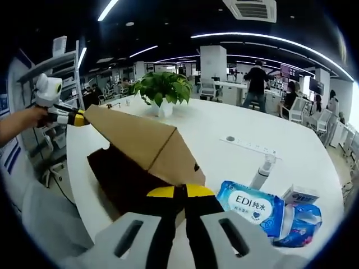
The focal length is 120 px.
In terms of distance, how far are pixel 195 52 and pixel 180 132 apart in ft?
20.27

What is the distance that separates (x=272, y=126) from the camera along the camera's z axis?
0.58 metres

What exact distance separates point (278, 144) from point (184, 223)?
0.51m

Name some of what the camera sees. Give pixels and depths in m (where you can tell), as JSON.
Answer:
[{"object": "spray bottle", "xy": [261, 172], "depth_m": 0.201}, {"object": "small carton", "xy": [299, 194]}, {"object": "box", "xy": [127, 179]}, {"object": "blue bag", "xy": [303, 221]}]

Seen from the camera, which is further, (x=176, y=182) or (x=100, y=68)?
(x=100, y=68)

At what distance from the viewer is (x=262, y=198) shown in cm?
18.4

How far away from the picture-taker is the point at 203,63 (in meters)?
4.94

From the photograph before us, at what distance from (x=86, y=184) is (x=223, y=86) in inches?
129.05

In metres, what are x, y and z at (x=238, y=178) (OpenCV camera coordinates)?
(0.171, 0.134, 0.295)

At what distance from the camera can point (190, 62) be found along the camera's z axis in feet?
17.96

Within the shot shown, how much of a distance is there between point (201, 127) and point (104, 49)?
5.66m

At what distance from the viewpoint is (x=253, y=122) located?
640 mm

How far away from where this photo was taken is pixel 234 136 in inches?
19.91

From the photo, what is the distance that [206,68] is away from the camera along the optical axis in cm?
498.6

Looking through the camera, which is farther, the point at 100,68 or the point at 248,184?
the point at 100,68

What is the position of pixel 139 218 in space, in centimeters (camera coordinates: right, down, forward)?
(-2.3, 5.1, 5.3)

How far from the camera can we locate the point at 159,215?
60 mm

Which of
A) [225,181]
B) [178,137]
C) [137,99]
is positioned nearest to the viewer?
[178,137]
